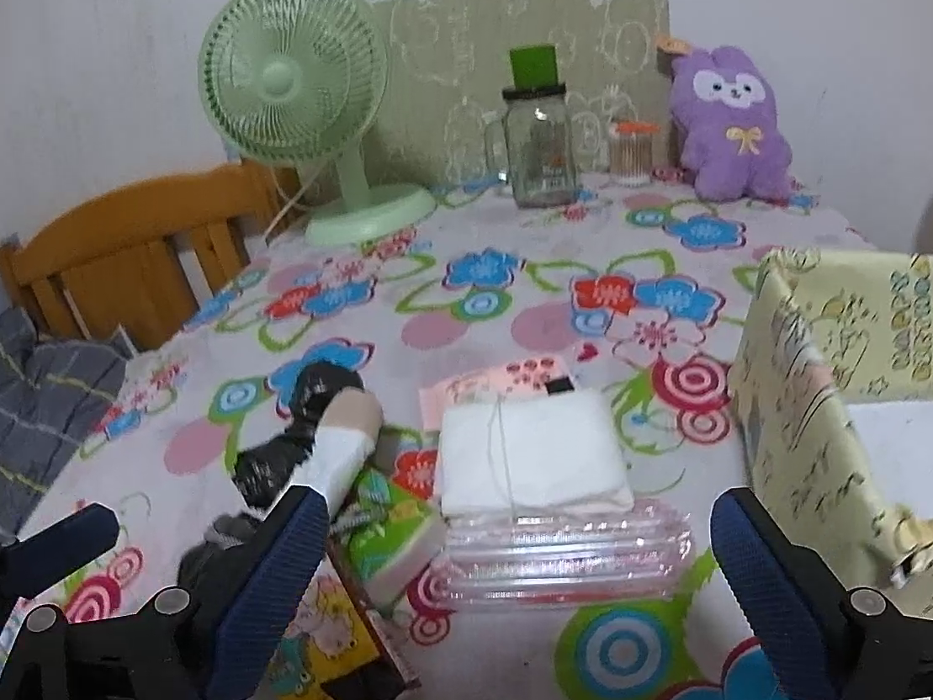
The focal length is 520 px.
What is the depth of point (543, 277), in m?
0.429
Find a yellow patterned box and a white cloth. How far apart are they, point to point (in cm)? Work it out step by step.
Yellow patterned box: at (839, 331), depth: about 21.7 cm
White cloth: at (553, 452), depth: about 23.8 cm
Gap across the image: about 15.0 cm
Depth gap = 23.8 - 21.7 = 2.1 cm
Straight-line distance = sqrt(gap across the image^2 + depth gap^2) = sqrt(15.0^2 + 2.1^2) = 15.1 cm
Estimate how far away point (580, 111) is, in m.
0.637
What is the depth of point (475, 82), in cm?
62.4
